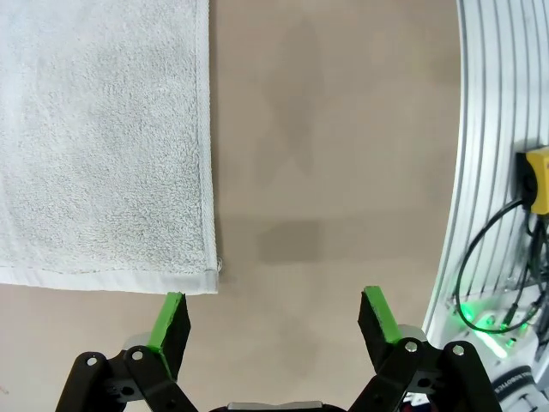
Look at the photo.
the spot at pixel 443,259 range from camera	36.9 cm
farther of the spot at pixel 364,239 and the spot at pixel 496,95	the spot at pixel 496,95
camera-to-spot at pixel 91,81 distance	15.2 cm
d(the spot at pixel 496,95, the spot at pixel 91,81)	41.9 cm
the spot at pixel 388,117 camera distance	16.8 cm
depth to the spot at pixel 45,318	20.8 cm
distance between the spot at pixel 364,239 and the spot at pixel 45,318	26.8 cm
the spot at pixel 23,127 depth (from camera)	15.6 cm
